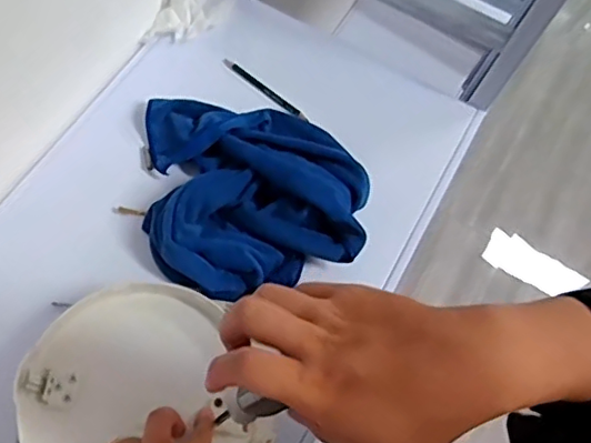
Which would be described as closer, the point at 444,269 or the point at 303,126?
the point at 303,126

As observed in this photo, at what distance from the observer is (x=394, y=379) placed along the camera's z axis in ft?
1.083

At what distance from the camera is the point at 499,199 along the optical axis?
191.0cm

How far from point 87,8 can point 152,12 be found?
0.080 meters

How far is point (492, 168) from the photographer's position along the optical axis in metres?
1.930

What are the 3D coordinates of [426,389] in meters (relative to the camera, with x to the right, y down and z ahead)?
(0.065, 0.085, 0.329)

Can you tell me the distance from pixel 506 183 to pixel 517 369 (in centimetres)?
168.4

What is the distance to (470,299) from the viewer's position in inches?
70.45

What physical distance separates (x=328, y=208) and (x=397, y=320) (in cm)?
28.0

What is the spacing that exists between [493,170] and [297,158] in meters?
1.385

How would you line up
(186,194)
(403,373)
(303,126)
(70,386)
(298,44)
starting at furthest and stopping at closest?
(298,44) → (303,126) → (186,194) → (70,386) → (403,373)

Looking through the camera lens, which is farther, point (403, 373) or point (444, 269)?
point (444, 269)

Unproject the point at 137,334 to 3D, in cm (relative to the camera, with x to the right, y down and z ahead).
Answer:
(-14.8, 10.5, 57.0)

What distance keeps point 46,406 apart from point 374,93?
1.664 ft

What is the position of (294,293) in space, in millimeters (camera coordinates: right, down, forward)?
(-1, 42, 367)

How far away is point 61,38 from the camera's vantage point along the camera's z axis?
724 mm

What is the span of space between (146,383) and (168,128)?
28.9 cm

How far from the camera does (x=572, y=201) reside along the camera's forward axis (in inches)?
76.27

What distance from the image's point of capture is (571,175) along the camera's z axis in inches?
77.52

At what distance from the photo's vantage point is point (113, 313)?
568 millimetres

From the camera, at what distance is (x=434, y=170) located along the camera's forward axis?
2.361 feet

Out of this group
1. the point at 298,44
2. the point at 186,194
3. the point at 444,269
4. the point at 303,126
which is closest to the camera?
the point at 186,194

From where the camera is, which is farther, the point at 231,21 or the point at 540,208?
the point at 540,208
